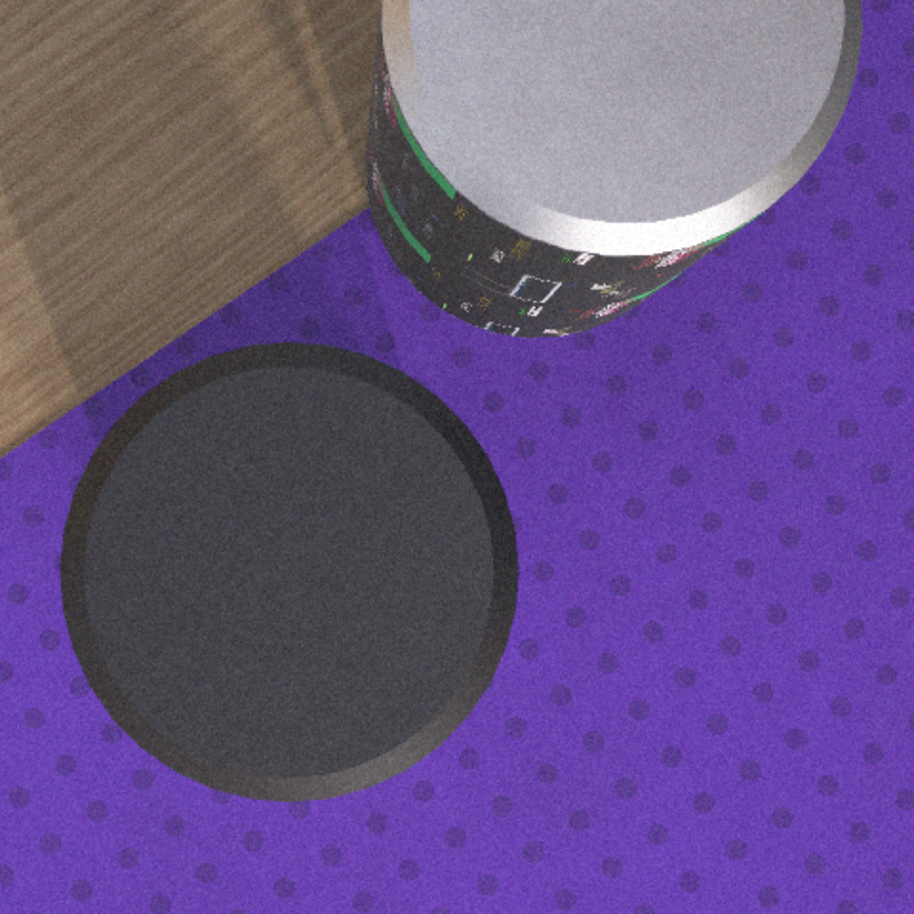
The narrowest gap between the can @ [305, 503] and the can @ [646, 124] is 2.9cm.
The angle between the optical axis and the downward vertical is 6 deg.
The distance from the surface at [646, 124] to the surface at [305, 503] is 7.8cm.
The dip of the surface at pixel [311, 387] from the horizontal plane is 0 deg.
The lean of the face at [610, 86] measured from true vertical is 90 deg.
